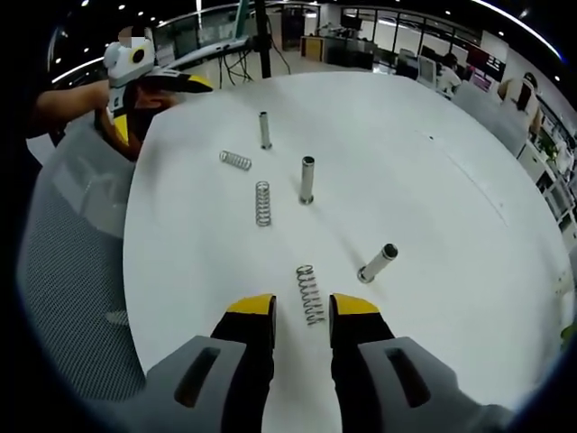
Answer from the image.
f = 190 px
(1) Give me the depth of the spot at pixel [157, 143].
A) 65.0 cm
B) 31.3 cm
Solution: B) 31.3 cm
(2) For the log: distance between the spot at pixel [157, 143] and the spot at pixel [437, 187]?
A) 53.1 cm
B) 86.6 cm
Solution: A) 53.1 cm
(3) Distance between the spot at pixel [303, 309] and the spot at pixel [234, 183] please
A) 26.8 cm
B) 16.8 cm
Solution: B) 16.8 cm
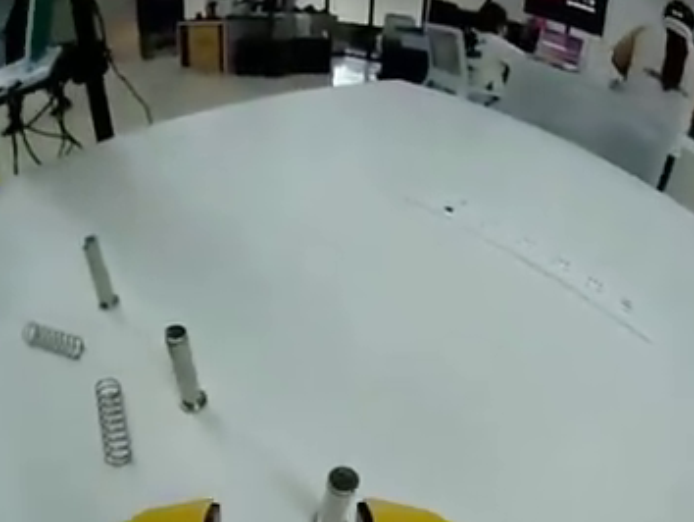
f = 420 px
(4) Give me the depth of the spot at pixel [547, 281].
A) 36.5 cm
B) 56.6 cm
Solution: A) 36.5 cm
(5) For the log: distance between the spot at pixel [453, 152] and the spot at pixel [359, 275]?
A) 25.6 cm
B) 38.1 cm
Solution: B) 38.1 cm
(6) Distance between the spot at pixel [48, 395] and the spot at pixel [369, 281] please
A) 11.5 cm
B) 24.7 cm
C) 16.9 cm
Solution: B) 24.7 cm
